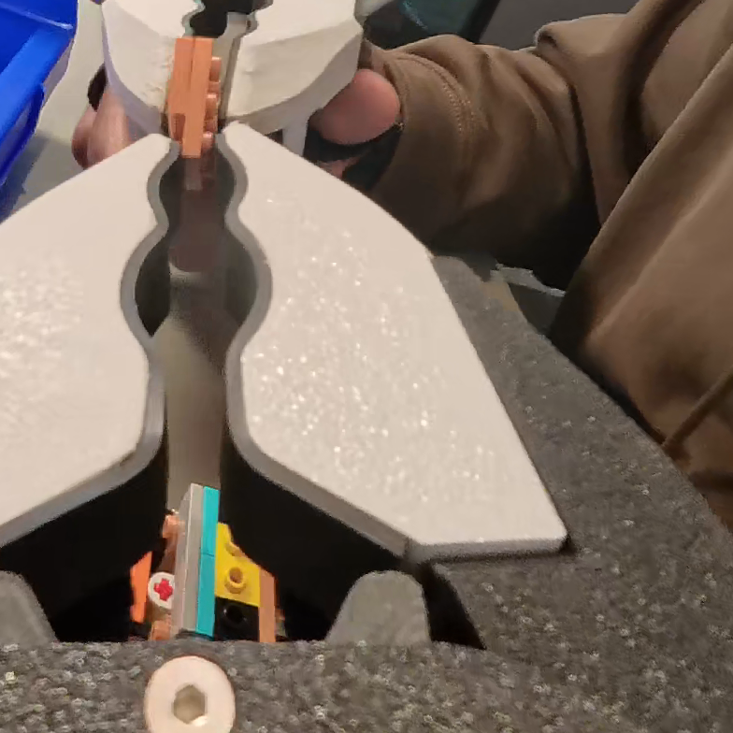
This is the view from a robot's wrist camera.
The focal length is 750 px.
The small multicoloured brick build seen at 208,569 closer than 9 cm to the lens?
No.

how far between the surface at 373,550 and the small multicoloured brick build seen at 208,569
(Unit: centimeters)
10.9 cm.

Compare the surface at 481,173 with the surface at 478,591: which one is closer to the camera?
The surface at 478,591.

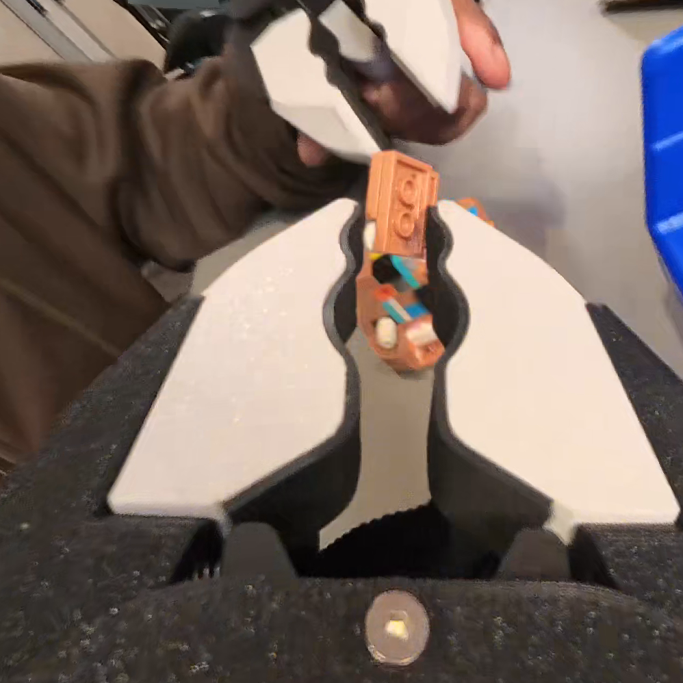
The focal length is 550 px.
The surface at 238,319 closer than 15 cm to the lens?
Yes.

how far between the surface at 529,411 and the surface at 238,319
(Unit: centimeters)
4.7 cm.

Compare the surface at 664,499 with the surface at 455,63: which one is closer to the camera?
The surface at 664,499.

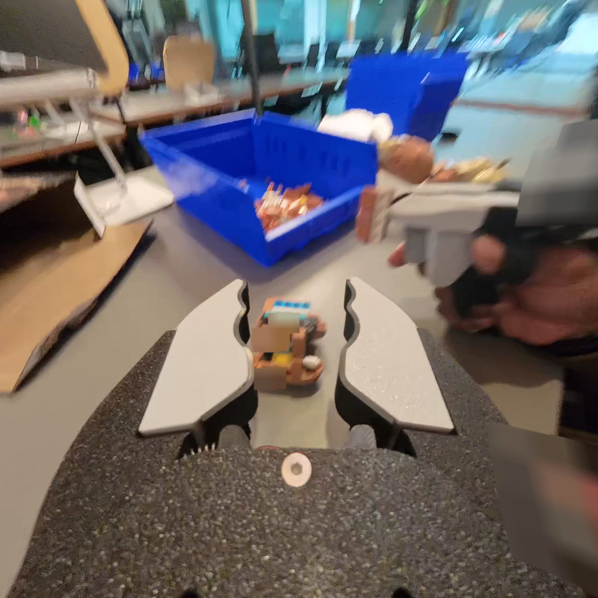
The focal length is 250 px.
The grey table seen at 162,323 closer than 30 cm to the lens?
Yes.

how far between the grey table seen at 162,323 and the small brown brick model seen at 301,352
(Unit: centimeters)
15.8 cm.

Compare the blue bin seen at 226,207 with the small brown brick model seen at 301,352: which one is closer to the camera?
The small brown brick model.

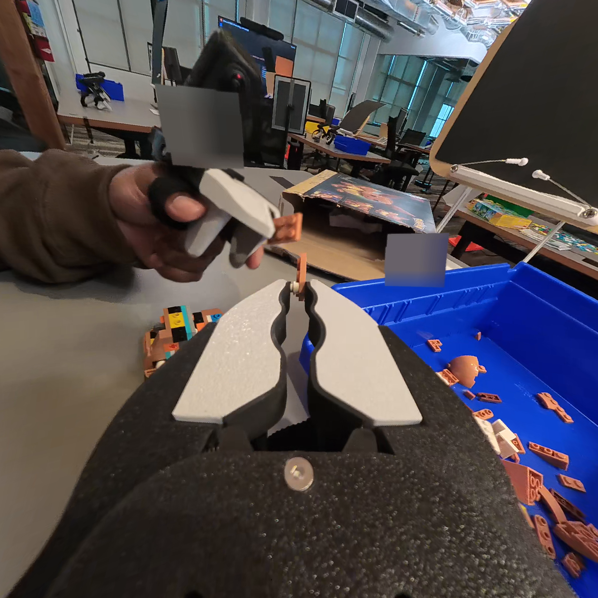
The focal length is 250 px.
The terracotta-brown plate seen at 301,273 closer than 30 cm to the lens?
Yes.

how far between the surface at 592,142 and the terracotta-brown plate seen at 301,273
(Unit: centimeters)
45.9 cm.

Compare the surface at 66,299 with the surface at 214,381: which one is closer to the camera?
The surface at 214,381.

